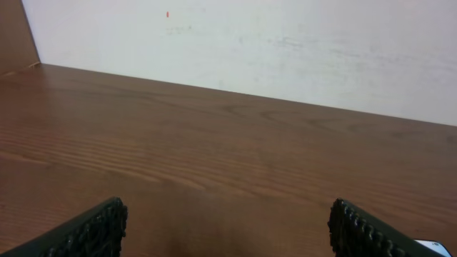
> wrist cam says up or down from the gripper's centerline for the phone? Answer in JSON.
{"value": "down"}
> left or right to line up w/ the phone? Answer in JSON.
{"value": "right"}
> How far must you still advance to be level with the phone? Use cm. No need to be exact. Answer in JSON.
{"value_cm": 12}
